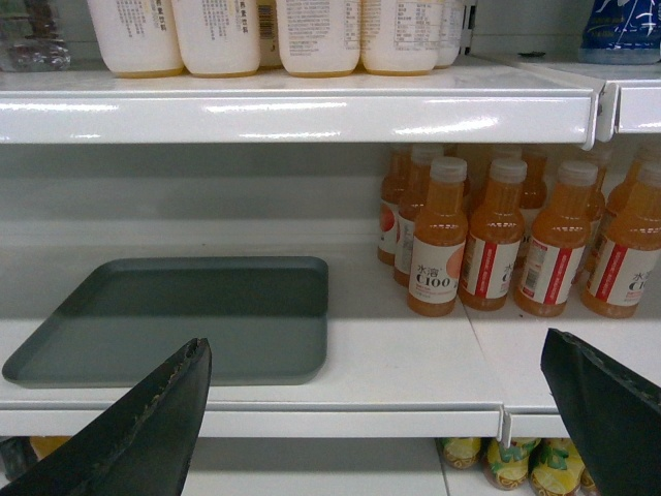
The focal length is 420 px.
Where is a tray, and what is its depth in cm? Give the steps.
Position in the image: (86, 346)
Endpoints: (43, 323), (326, 319)
Apparent size = √((326 − 43)² + (323 − 319)²) = 283 px
Real size ≈ 35.0 cm
Distance = focal length × real size ÷ apparent size = 420 × 35.0 ÷ 283 = 51.9 cm
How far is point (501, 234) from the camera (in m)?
0.489
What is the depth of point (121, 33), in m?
0.306
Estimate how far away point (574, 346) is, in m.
0.091
